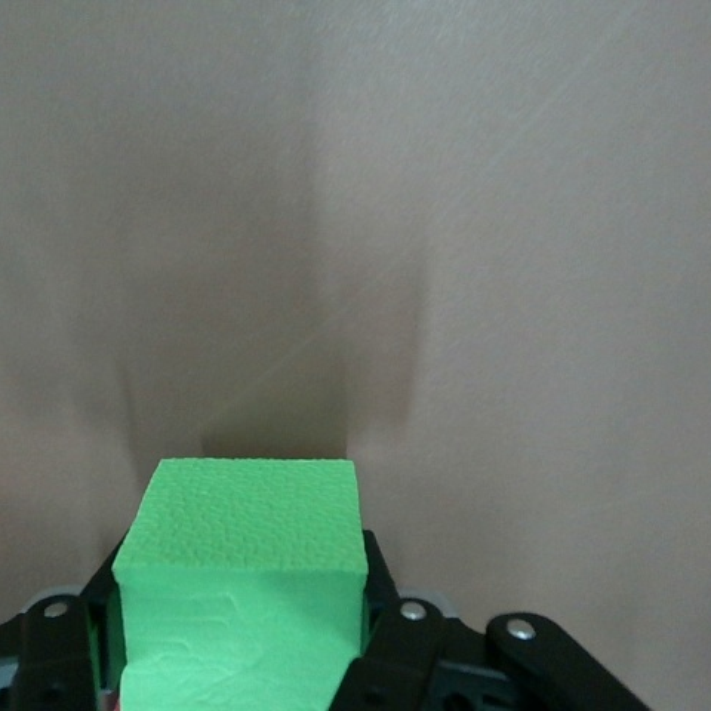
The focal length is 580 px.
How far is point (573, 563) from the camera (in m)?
0.193
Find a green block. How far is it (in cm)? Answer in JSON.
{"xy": [240, 566], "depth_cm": 12.4}
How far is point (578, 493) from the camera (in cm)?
18.6
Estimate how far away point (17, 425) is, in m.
0.188
